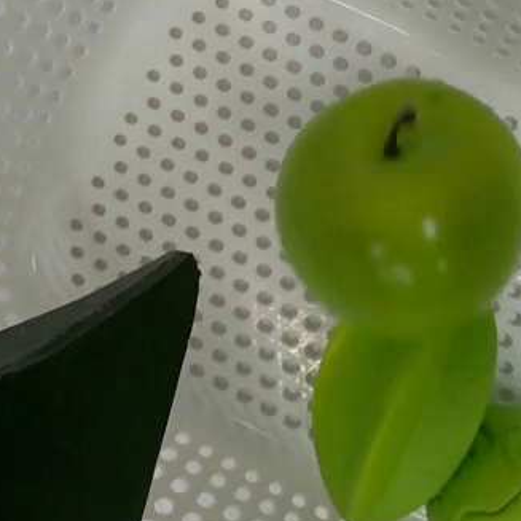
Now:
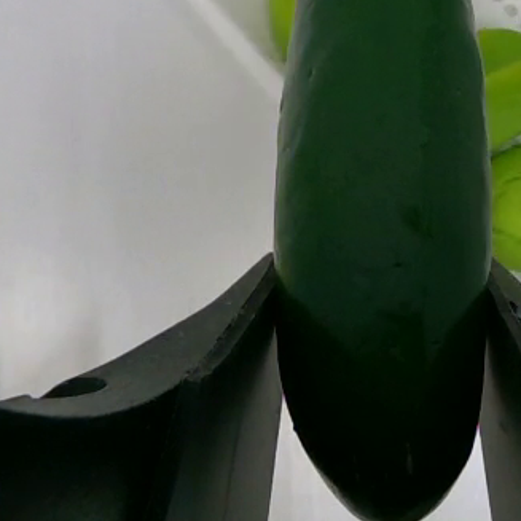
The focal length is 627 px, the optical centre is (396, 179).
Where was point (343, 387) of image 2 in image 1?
moved
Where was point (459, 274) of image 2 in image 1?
moved
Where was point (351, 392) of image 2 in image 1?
moved
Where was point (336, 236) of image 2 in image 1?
moved
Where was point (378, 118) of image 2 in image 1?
moved
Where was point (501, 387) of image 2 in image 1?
on the gripper
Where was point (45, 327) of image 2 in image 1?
out of view
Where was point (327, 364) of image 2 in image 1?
moved
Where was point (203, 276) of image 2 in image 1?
out of view
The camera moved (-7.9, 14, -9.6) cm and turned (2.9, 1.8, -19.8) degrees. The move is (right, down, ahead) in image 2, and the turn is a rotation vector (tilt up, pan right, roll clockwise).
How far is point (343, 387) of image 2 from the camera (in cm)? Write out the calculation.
Match in image 1: it moved, so can't triangulate
Depth by eye ≈ 10.4 cm
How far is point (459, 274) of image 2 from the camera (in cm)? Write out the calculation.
Match in image 1: it moved, so can't triangulate
Depth by eye ≈ 10.8 cm
